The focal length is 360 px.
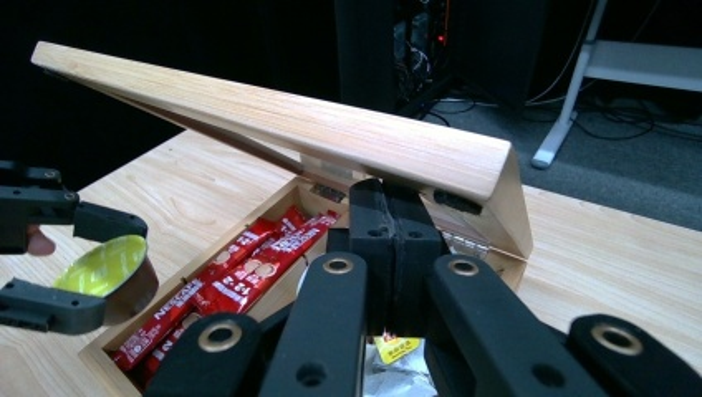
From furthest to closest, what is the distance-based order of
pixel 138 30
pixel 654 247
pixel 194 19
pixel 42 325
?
pixel 194 19 → pixel 138 30 → pixel 654 247 → pixel 42 325

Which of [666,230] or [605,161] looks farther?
[605,161]

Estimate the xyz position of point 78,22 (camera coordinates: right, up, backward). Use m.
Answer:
(-0.724, 0.470, -0.952)

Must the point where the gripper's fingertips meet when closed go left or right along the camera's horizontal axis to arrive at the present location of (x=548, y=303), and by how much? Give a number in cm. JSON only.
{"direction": "right", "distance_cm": 16.5}

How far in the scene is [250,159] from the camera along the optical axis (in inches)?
21.52

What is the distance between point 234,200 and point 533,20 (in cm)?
143.5

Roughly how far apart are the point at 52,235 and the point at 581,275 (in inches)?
24.34

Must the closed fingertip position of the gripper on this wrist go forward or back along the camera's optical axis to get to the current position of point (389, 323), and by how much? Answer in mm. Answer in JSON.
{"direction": "back", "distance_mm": 27}

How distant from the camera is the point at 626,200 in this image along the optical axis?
4.191 ft

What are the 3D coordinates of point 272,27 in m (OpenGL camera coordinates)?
(-0.307, 0.675, -1.413)

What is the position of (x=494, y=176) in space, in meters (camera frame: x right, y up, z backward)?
(0.029, 0.005, -0.074)

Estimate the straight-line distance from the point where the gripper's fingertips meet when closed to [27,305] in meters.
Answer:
0.17

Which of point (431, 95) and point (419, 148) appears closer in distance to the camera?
point (419, 148)

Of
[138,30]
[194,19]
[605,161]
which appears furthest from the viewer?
[605,161]

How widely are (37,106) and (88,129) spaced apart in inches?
4.98

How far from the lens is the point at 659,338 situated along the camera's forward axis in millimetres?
281

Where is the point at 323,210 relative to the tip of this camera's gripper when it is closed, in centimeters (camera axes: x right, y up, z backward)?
(-3.5, -0.6, -24.6)

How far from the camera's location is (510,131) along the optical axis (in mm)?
1707

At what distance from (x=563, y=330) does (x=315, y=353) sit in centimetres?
31.6

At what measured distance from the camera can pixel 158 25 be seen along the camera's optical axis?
1.11 m

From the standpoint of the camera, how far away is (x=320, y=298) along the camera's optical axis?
62mm

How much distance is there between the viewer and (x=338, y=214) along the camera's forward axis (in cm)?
34.5

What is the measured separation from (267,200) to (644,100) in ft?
7.08

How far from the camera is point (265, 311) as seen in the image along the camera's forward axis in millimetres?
269

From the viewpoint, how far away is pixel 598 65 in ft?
4.86

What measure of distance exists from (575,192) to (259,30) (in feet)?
4.50
